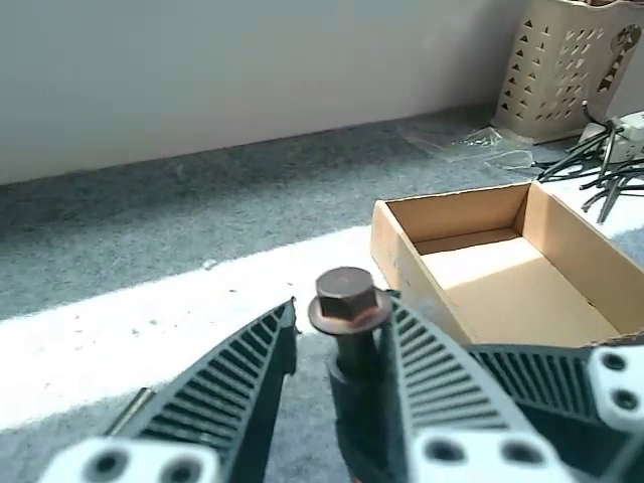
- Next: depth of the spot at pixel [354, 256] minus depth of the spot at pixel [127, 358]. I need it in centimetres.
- 8.2 cm.
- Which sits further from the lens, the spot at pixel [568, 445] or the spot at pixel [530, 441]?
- The spot at pixel [568, 445].
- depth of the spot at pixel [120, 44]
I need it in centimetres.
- 38.7 cm.
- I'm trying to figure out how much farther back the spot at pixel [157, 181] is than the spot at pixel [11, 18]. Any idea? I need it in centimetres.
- 8.4 cm.
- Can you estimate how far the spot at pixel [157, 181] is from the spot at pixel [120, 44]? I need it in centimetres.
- 11.9 cm.
